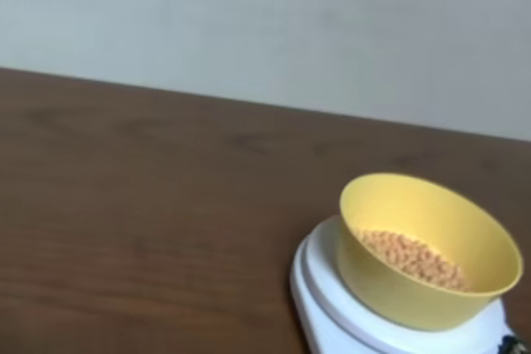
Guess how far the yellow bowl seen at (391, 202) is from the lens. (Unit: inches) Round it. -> About 15 inches
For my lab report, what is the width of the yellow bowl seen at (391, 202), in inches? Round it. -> About 4 inches
